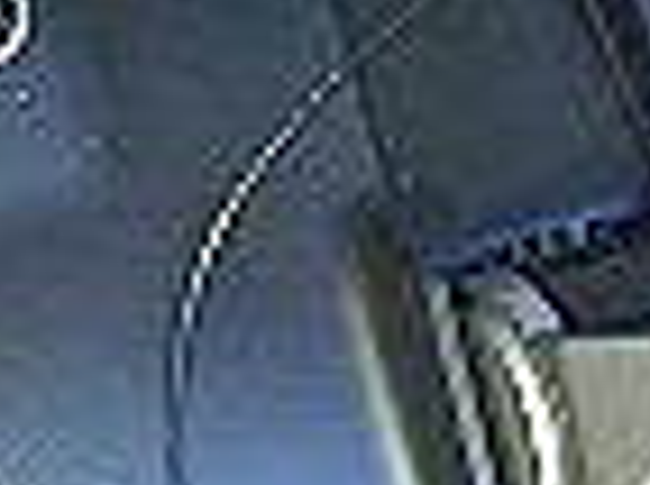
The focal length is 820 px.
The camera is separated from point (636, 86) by forty-nine centimetres.
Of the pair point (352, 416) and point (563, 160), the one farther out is point (563, 160).
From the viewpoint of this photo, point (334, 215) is forty-two centimetres away.
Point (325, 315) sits forty-one centimetres from the camera.
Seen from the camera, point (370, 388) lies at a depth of forty centimetres.
